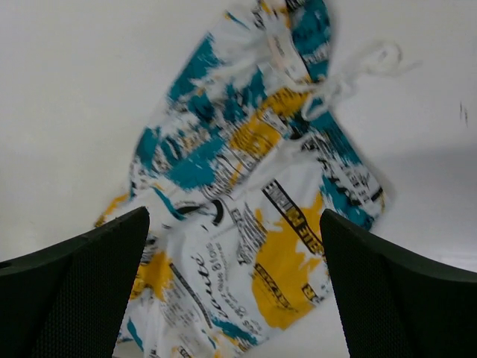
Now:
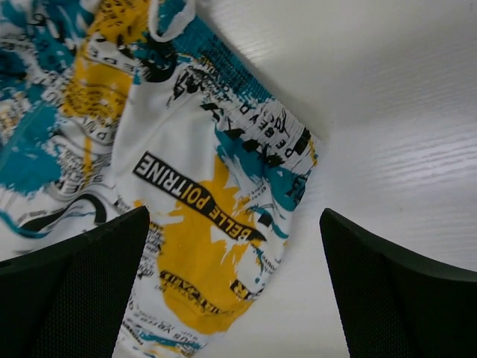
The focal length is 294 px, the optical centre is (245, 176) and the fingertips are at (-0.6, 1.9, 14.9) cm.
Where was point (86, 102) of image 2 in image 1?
[247, 143]
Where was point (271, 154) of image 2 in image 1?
[354, 199]
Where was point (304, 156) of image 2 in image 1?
[376, 204]
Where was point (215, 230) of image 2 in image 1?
[300, 244]
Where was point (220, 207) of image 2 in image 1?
[310, 228]
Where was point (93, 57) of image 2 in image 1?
[263, 119]
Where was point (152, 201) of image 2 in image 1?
[267, 212]
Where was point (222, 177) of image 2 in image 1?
[319, 208]
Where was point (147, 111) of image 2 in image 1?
[281, 156]
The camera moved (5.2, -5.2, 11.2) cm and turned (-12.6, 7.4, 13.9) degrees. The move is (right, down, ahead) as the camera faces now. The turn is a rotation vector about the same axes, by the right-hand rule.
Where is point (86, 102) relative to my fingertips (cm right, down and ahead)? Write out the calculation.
Same point in image 1: (247, 143)
Lens distortion: small
Without the rotation = (247, 143) rotated by (12.6, -7.4, -13.9) degrees = (192, 80)
Parallax in x = 192 - 86 = 106 px
Pixels from centre = 192 - 245 = -53 px
Depth = (focal length * move right - pixels from centre * move ahead) / parallax = (294 * 5.2 - (-53) * 11.2) / 106 = (1528.8 - (-593.6)) / 106 = 2122.4 / 106 = 20.0 cm
Right of the camera = (x - centre x) * depth / focal length = (86 - 245) * 20.0 / 294 = -10.8 cm
Down from the camera = (y - centre y) * depth / focal length = (102 - 176) * 20.0 / 294 = -5.0 cm
From the fingertips = (right, down, depth) - fingertips = (-10.8, -5.0, 20.0) - (-0.6, 1.9, 14.9) = (-10.2, -6.9, 5.1) cm
Between the fingers? no
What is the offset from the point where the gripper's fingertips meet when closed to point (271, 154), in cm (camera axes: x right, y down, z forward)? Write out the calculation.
Same point in image 1: (354, 199)
Lens distortion: small
Without the rotation = (354, 199) rotated by (12.6, -7.4, -13.9) degrees = (309, 113)
Parallax in y = 113 - 154 = -41 px
Pixels from centre = 113 - 176 = -63 px
Depth = (focal length * move down - pixels from centre * move ahead) / parallax = (294 * (-5.2) - (-63) * 11.2) / (-41) = (-1528.8 - (-705.6)) / (-41) = -823.2 / (-41) = 20.1 cm
Right of the camera = (x - centre x) * depth / focal length = (271 - 245) * 20.1 / 294 = 1.8 cm
Down from the camera = (y - centre y) * depth / focal length = (154 - 176) * 20.1 / 294 = -1.5 cm
From the fingertips = (right, down, depth) - fingertips = (1.8, -1.5, 20.1) - (-0.6, 1.9, 14.9) = (2.4, -3.4, 5.2) cm
Between the fingers? no
